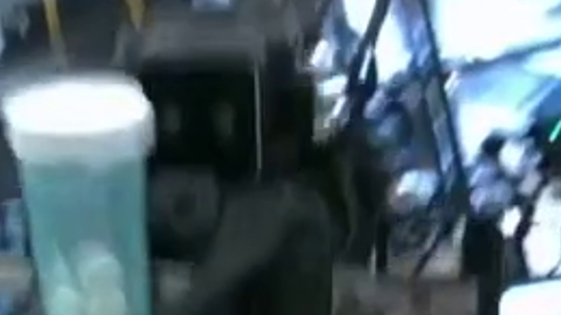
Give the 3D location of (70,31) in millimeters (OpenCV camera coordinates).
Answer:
(-1546, -933, 5065)

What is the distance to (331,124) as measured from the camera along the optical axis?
0.250m

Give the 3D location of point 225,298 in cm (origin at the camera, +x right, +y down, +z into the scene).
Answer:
(-1.4, 3.5, 17.4)

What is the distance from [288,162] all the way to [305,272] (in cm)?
5.0

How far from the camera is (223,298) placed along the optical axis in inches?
6.81

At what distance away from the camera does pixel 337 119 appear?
253 millimetres

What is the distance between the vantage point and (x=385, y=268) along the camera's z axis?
0.225 meters

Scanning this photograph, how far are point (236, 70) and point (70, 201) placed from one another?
11.1 centimetres

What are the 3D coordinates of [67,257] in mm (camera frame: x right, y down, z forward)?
(-42, 20, 133)

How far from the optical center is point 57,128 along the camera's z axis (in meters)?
0.126

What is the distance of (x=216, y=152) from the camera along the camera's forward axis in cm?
23.7

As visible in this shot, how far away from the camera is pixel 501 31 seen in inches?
178.73

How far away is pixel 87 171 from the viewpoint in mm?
129

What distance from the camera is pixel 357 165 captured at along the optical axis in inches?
9.76
